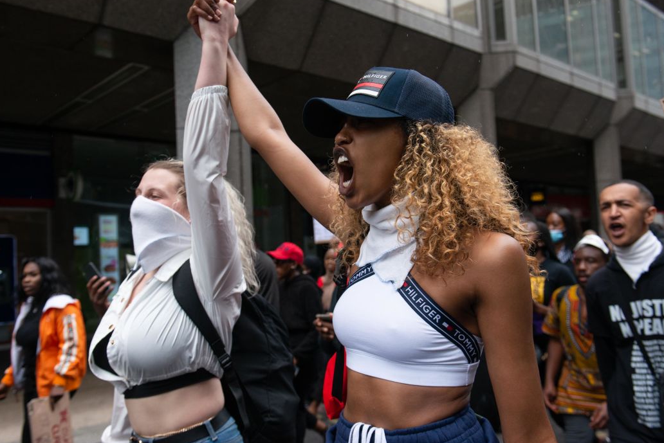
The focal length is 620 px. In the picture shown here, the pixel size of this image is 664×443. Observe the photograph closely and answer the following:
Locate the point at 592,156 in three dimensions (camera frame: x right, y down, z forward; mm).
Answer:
(6645, -1656, 15926)

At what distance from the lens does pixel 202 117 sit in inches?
81.5

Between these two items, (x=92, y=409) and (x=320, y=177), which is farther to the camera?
(x=92, y=409)

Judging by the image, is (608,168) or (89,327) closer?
(89,327)

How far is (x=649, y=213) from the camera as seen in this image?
3.61 meters

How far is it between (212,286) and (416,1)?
28.9 ft

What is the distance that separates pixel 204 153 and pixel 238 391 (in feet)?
3.20

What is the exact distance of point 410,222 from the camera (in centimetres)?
171

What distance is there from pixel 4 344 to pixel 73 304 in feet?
26.1

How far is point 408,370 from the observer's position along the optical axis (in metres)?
1.60

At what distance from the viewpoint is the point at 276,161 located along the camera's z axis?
2.16m

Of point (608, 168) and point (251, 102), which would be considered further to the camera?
point (608, 168)

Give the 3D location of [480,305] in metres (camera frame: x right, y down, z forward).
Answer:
(0.37, 0.21, 1.56)

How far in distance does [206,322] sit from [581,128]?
14.4 meters

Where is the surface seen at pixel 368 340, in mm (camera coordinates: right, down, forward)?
(97, 312, 1639)

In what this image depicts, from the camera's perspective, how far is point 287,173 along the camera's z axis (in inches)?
84.7

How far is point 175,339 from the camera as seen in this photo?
90.2 inches

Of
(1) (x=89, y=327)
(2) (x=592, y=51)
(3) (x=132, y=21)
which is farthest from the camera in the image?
(2) (x=592, y=51)

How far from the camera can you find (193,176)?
2100 millimetres

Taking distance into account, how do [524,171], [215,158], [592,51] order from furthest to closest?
1. [524,171]
2. [592,51]
3. [215,158]

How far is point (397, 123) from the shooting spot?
1.75 metres

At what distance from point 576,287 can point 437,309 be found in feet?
11.6

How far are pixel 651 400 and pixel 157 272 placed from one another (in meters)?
2.54
